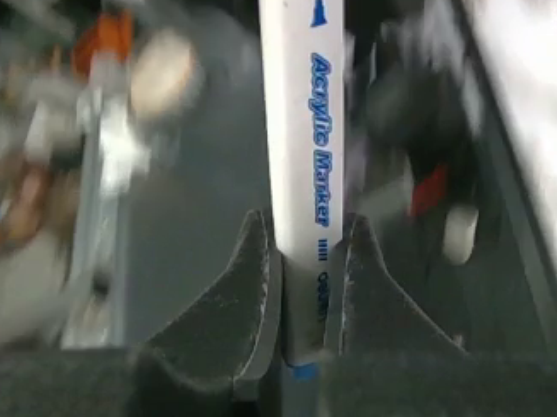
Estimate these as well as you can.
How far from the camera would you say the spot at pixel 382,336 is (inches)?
3.2 in.
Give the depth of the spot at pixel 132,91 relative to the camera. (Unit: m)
0.923 m.
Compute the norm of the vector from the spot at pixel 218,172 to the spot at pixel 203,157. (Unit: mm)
43 mm.
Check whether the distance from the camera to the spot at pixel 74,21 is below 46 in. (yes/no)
No.
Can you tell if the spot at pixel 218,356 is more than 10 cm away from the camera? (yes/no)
No.
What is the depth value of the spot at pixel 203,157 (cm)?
85.5 cm.
